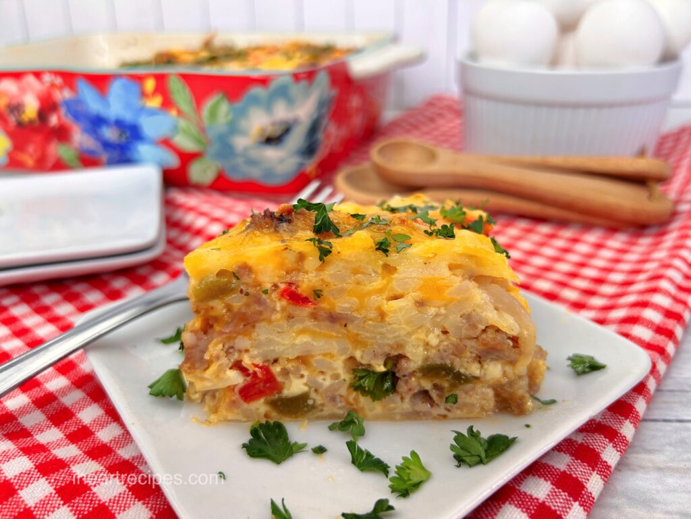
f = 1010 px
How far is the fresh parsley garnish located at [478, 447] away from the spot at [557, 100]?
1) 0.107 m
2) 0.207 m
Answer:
2
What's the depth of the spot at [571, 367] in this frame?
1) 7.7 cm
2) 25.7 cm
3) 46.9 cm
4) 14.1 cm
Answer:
2
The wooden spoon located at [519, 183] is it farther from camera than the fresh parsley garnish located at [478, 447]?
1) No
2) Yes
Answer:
2
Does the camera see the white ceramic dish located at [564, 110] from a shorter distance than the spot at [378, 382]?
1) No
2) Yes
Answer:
1
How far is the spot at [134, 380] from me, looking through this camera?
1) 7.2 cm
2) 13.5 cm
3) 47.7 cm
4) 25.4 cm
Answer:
4
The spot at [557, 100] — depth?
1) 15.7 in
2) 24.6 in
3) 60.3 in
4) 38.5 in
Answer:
1
